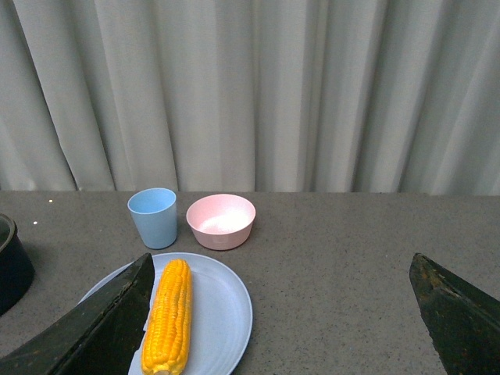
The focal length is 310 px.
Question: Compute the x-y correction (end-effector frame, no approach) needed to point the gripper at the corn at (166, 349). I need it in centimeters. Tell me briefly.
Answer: Roughly 9.4 cm left and 22.8 cm down.

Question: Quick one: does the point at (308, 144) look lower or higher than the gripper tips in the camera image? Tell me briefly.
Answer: The point at (308, 144) is higher in the camera image.

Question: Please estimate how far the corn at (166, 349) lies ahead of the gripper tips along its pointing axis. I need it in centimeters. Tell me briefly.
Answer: Approximately 11.6 cm.

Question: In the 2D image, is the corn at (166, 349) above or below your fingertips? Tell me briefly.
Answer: The corn at (166, 349) appears below the fingertips in the 2D image.

